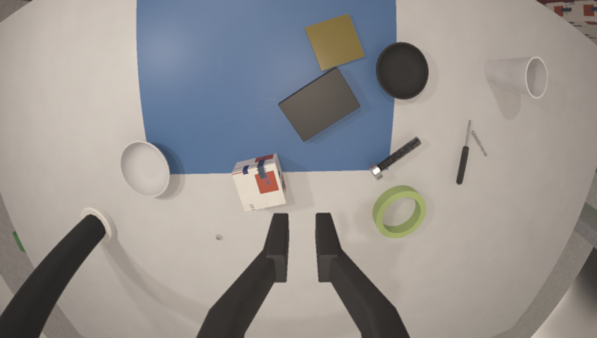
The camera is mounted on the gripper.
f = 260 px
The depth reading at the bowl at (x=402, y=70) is 0.36 m.
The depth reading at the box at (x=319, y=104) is 0.36 m.
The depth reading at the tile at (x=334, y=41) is 0.34 m.
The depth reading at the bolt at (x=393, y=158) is 0.39 m.
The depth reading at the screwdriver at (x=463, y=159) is 0.41 m.
